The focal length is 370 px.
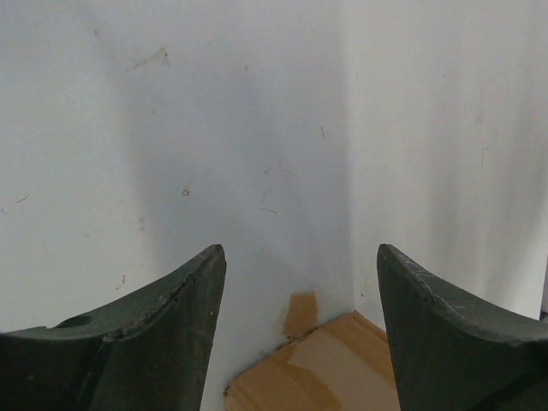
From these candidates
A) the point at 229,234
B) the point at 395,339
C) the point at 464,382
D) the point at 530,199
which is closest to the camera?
the point at 464,382

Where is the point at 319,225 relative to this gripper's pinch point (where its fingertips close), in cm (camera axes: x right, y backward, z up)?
(2.4, -12.7, 0.3)

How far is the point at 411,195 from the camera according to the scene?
33.3cm

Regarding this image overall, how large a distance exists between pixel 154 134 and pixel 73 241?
0.07 m

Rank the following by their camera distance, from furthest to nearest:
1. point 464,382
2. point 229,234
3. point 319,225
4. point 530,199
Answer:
point 530,199
point 319,225
point 229,234
point 464,382

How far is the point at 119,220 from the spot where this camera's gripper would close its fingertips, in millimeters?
102

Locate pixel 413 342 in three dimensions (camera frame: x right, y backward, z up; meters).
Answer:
(0.039, -0.099, -0.038)

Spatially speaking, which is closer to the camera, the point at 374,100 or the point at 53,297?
the point at 53,297

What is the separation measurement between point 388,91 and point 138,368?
0.27 meters

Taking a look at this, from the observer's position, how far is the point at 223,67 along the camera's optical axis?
20.9 cm

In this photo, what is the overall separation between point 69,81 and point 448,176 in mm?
331

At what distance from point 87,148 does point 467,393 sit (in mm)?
181

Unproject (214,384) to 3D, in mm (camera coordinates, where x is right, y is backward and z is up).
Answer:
(-40, -254, -122)

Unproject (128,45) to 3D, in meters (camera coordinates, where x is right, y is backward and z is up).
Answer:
(-0.069, -0.181, 0.076)

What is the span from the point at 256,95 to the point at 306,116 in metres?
0.04

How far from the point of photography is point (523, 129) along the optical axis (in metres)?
0.44

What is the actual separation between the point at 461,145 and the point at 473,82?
6.3 centimetres

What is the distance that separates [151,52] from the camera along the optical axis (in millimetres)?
187

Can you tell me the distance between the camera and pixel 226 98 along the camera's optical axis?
214 millimetres

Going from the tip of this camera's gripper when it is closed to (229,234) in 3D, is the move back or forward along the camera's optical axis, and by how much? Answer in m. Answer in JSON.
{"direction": "forward", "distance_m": 0.086}

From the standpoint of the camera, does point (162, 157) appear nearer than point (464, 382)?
No

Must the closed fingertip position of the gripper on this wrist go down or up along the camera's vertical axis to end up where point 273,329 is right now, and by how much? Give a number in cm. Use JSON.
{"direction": "down", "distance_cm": 7.3}

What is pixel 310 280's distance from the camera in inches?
11.15

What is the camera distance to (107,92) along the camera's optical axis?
0.18 m

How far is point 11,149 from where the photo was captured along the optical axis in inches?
6.54

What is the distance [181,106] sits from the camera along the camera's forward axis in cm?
20.1

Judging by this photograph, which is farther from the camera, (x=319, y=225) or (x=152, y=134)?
(x=319, y=225)
